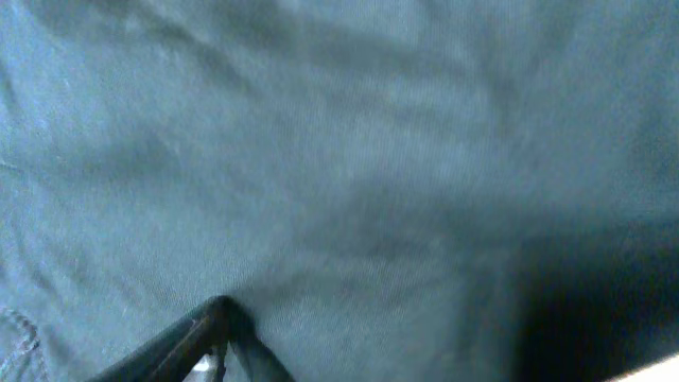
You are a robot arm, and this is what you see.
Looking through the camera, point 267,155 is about 94 mm away.
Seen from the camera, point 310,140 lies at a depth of 90 mm.
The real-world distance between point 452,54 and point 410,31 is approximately 12 mm.
